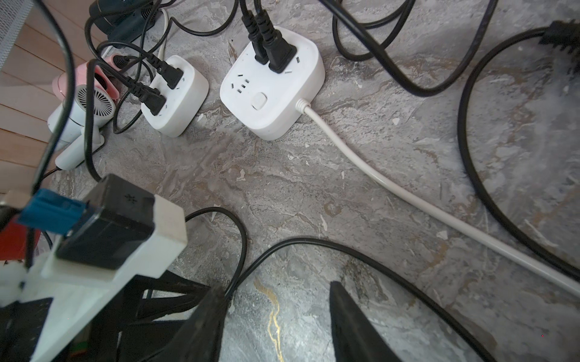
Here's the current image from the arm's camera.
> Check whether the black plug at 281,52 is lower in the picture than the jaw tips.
No.
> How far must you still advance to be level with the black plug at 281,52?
Close to 15.4 cm.
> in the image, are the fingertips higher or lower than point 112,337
The fingertips are higher in the image.
